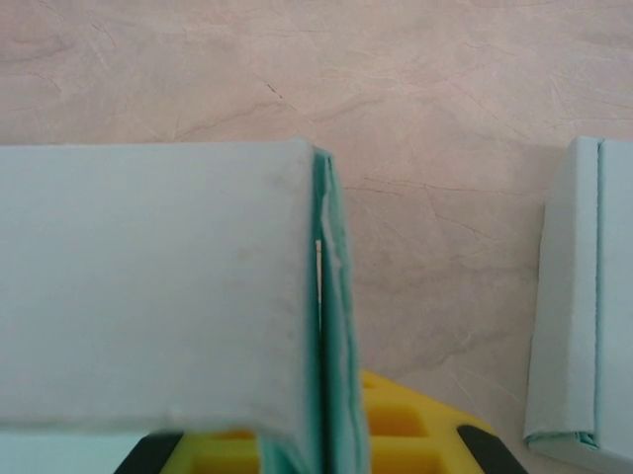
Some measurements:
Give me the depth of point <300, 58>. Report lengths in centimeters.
25.1 cm
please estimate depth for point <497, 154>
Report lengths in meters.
0.188 m
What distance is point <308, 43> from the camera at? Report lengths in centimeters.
25.7 cm
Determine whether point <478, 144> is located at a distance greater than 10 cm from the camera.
Yes
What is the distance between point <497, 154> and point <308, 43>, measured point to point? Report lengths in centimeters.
14.5 cm
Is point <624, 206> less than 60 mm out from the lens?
No
